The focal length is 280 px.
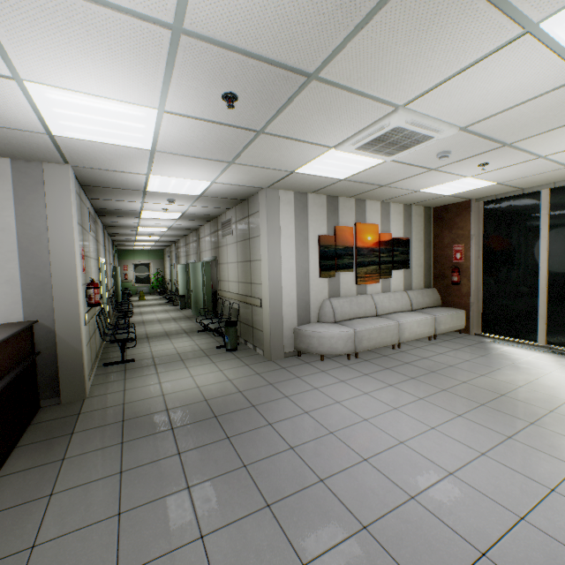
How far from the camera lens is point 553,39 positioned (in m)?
1.92

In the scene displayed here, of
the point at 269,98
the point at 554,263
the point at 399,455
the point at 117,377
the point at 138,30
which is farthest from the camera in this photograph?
the point at 554,263

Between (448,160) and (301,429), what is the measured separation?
417 centimetres

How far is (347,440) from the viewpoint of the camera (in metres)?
2.92

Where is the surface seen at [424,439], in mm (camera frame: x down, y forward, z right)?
(1616, 2914, 1462)

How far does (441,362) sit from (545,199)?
399 cm

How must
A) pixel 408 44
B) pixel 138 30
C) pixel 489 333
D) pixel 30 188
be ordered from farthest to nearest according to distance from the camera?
pixel 489 333
pixel 30 188
pixel 408 44
pixel 138 30

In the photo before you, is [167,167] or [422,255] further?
[422,255]

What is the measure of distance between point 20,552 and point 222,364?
356cm

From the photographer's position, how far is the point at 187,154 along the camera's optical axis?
364cm

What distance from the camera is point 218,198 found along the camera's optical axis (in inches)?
234

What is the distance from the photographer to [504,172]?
4770 mm

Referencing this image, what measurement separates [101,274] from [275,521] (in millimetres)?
7135

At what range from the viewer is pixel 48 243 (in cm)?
382

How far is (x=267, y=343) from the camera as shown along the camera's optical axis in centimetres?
554

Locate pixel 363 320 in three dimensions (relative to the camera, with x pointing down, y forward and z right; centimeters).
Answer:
(78, 591, 169)

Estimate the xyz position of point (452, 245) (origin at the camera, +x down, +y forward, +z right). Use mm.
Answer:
(-943, 7273, 4375)

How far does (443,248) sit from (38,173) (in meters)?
8.40

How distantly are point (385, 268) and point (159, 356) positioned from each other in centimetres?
548

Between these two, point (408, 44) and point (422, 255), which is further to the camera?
point (422, 255)

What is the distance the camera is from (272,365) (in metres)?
5.24

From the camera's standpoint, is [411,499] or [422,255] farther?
[422,255]

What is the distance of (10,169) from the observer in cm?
362
